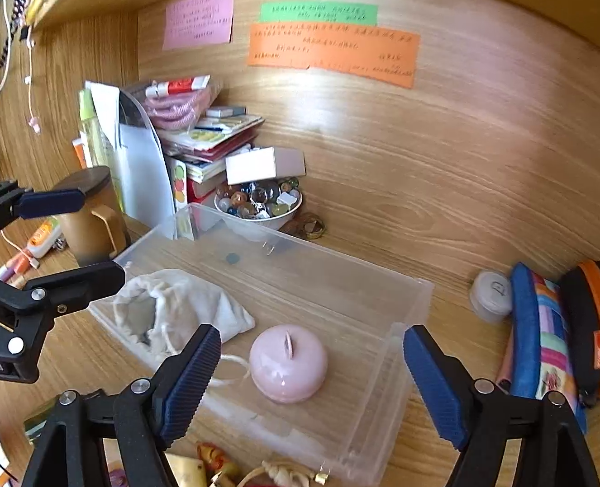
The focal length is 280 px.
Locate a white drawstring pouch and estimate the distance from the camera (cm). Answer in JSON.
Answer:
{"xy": [188, 301], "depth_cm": 20.0}

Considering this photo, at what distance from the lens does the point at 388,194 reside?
32.5cm

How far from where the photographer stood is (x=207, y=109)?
0.316 meters

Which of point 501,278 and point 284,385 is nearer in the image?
point 284,385

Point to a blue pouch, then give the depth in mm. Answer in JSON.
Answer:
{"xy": [541, 333], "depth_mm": 180}

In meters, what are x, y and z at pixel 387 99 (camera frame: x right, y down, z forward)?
(0.093, -0.158, 0.265)

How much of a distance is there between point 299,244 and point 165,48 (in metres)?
0.406

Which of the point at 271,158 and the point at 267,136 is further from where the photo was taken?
the point at 267,136

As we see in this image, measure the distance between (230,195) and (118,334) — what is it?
218 millimetres

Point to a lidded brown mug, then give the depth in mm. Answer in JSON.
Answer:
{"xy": [89, 215], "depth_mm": 247}

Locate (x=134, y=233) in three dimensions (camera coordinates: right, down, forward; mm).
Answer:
(-247, -18, 365)

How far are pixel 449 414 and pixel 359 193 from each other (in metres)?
0.305

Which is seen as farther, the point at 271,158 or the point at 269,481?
the point at 271,158

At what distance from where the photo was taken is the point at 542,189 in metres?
0.219

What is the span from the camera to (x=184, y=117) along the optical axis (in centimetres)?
29.0

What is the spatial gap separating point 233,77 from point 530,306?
45.7 centimetres

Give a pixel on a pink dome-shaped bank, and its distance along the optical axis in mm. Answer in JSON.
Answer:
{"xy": [288, 364], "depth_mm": 188}

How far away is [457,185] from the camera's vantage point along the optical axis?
0.276 meters

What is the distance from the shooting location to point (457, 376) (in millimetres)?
69

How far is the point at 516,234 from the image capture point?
26.1cm

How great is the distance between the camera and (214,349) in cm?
9.9

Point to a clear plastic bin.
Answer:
(410, 301)
